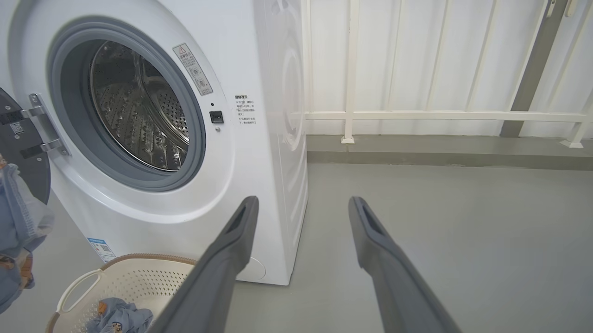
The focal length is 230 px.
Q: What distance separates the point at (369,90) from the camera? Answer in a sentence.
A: In this image, the depth of the point at (369,90) is roughly 114.1cm.
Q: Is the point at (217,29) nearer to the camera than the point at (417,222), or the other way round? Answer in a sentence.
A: Comparing the point at (417,222) with the point at (217,29), the nearer to the camera is the point at (217,29).
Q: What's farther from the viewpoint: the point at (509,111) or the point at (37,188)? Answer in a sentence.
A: Between the point at (509,111) and the point at (37,188), the object deeper in the scene is the point at (509,111).
